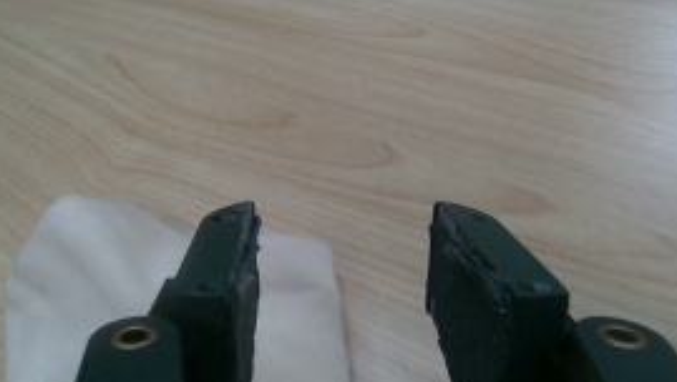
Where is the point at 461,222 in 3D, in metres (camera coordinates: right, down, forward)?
(0.021, 0.005, 0.094)

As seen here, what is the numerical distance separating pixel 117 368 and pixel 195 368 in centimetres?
1.3

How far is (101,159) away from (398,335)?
128 millimetres

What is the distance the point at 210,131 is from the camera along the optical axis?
0.202 meters

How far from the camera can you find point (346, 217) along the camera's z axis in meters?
0.172

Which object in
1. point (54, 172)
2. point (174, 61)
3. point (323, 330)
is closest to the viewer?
point (323, 330)

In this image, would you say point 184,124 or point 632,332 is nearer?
point 632,332

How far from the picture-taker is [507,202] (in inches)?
6.69

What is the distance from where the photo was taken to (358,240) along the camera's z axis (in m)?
0.167

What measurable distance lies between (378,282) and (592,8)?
144 millimetres

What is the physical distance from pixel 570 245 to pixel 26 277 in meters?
0.168

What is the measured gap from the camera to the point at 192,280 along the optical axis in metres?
0.074

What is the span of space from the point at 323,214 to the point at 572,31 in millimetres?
121

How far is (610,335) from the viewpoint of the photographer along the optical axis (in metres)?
0.071

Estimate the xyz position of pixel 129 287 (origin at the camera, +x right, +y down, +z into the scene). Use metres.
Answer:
(-0.065, 0.030, 0.164)

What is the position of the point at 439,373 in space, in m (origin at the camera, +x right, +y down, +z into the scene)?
(0.026, 0.047, 0.140)

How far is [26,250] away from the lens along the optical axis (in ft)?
0.583

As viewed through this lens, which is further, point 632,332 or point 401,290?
point 401,290

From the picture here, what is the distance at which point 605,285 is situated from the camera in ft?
0.493

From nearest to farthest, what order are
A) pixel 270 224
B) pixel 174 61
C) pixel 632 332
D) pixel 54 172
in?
pixel 632 332 → pixel 270 224 → pixel 54 172 → pixel 174 61

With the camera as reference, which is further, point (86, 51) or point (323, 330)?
point (86, 51)

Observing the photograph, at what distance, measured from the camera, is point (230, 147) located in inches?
7.74
